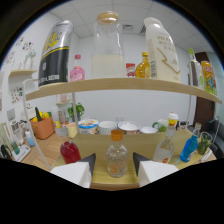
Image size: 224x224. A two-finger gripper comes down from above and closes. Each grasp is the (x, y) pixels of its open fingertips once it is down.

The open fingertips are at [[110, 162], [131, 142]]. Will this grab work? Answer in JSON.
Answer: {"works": true}

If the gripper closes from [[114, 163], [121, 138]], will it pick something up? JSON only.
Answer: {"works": true}

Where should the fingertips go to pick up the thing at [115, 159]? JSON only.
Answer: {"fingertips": [[101, 150], [133, 150]]}

